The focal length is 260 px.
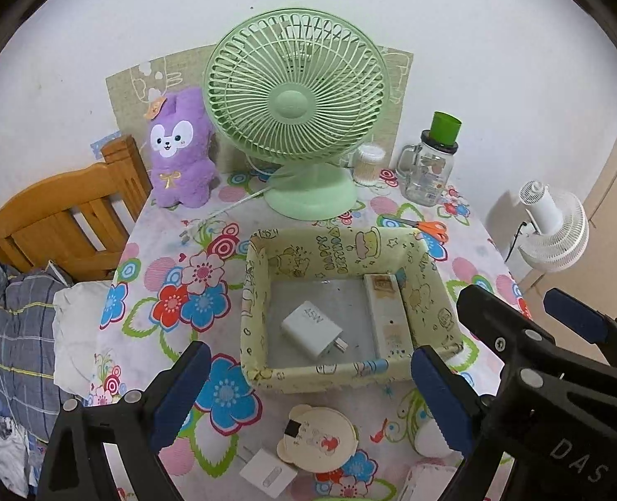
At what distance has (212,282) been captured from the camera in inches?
13.47

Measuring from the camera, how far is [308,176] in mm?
437

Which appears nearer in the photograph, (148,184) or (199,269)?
(199,269)

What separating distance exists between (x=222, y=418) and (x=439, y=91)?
684 mm

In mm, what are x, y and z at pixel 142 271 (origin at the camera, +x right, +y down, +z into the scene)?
(-272, 28, 350)

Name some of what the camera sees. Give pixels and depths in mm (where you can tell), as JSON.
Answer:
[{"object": "pale yellow fabric box", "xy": [261, 302]}, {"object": "white adapter", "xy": [267, 473], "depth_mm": 171}, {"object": "bear-shaped cream case", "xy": [319, 438], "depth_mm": 206}, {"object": "long white remote", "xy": [387, 314], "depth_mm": 287}, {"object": "green desk fan", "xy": [296, 112], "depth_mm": 248}, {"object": "wooden chair", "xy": [58, 223]}]

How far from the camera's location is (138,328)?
0.287 m

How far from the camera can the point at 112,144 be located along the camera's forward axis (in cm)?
37.2

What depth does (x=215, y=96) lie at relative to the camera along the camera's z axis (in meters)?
0.250

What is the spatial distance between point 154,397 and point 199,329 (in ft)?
0.832

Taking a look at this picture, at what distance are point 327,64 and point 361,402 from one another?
36.3 centimetres

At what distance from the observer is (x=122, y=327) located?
0.935 feet

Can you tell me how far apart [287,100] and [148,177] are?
1.395 feet

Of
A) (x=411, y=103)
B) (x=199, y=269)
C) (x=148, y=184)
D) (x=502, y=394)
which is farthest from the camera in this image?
(x=148, y=184)

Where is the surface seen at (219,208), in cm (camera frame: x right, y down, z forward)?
(-16.3, -7.9, 44.7)

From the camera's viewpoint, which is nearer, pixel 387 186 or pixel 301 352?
pixel 301 352

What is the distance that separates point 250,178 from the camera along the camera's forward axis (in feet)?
1.684

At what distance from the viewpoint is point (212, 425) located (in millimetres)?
219
